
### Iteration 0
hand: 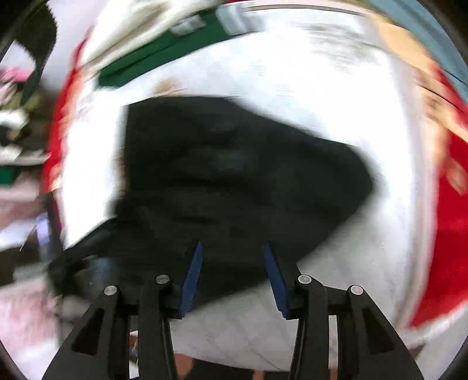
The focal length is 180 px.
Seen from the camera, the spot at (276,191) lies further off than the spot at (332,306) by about 10 cm.
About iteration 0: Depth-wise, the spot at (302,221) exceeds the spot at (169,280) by 9 cm.

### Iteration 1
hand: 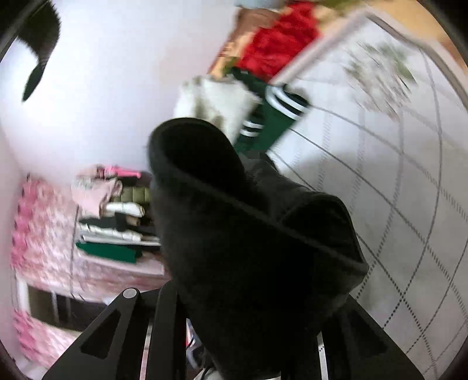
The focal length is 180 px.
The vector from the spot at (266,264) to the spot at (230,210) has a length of 2 cm.
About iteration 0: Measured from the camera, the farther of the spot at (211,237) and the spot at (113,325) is the spot at (211,237).
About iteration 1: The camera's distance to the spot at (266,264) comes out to 6 cm.
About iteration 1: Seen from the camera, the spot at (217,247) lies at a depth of 6 cm.
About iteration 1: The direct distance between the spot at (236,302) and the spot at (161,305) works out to 4 cm.
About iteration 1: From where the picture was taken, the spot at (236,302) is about 6 cm away.
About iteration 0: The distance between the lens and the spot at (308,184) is 16 cm.
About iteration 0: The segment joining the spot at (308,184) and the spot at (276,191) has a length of 3 cm.
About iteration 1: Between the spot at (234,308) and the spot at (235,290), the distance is 1 cm.
